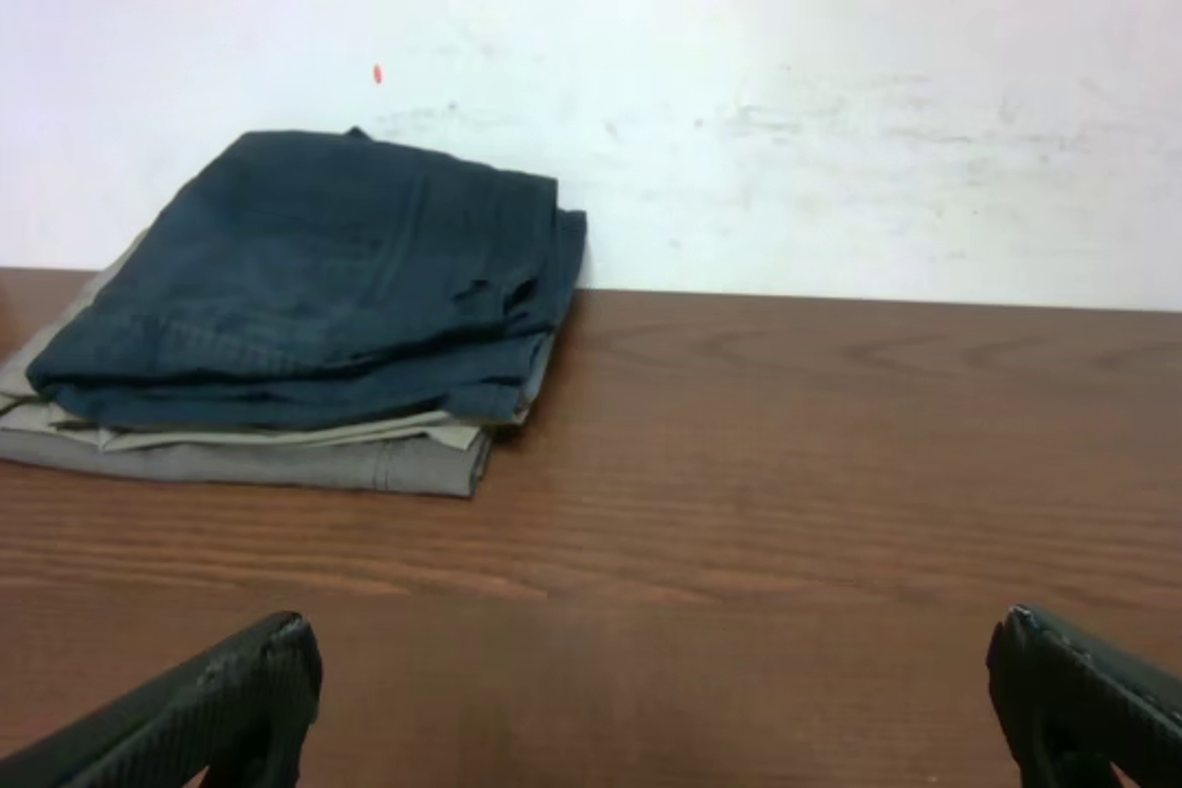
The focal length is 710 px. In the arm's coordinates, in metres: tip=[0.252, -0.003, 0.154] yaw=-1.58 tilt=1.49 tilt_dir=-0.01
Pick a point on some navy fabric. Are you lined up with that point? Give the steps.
Navy fabric: pixel (338, 292)
Going straight down, the gripper lands: below the picture
Error right in the picture ≈ -0.178 m
Error up in the picture ≈ 0.312 m
Picture right, in the arm's axes = (cos(yaw), sin(yaw)) = (cos(-1.58), sin(-1.58)) = (-0.009, -1.000)
Picture up, in the arm's axes = (-sin(yaw), cos(yaw)) = (1.000, -0.009)
Move = error right * picture right + error up * picture up = -0.178 * (-0.009, -1.000) + 0.312 * (1.000, -0.009) = (0.314, 0.175) m
Goal = tip + move = (0.252, -0.003) + (0.314, 0.175) = (0.566, 0.172) m
Length of the move = sqrt(0.314^2 + 0.175^2) = 0.359 m
Lined up (within 0.02 m)? 0.359 >= 0.02, so no
